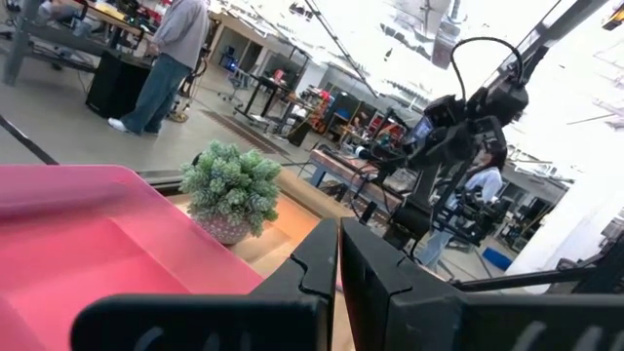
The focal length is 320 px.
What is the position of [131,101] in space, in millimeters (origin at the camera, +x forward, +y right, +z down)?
(3117, -1818, -761)

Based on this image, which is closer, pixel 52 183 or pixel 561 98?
pixel 52 183

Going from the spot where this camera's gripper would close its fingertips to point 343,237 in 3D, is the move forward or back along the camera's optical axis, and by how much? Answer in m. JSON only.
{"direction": "back", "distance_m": 0.019}

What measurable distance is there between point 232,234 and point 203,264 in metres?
0.097

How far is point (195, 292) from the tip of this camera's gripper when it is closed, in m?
0.309

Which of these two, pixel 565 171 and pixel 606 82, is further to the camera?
pixel 565 171

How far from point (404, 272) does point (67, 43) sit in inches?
150.51

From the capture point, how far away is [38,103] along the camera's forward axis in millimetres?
2617

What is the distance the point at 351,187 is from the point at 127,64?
2.456 meters

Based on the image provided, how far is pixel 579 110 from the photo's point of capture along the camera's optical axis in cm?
391.2

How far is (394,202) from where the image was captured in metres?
1.777

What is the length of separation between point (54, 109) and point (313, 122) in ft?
11.180

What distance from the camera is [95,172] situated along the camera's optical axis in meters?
0.365

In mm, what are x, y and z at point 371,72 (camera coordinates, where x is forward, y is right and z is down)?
(4971, 912, -1667)

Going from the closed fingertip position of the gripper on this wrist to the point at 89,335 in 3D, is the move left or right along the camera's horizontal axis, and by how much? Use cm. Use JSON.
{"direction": "left", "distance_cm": 3.6}

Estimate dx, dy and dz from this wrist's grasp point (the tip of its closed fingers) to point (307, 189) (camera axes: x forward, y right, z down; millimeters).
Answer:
(714, -27, 10)

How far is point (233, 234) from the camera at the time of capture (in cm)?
45.2

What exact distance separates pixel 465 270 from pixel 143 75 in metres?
4.050

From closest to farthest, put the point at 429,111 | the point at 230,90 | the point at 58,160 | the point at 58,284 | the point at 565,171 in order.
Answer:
the point at 58,284 < the point at 429,111 < the point at 58,160 < the point at 565,171 < the point at 230,90

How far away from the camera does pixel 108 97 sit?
9.642ft

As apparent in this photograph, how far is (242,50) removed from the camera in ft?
17.201

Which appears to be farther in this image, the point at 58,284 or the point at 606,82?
the point at 606,82

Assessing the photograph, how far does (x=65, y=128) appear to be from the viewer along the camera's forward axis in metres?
2.479

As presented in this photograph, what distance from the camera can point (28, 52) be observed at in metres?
2.944

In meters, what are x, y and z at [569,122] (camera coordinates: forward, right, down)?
(4.030, 3.299, -0.723)

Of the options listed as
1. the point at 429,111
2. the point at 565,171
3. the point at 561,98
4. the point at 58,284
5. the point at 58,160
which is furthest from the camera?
the point at 565,171

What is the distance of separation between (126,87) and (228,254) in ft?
10.822
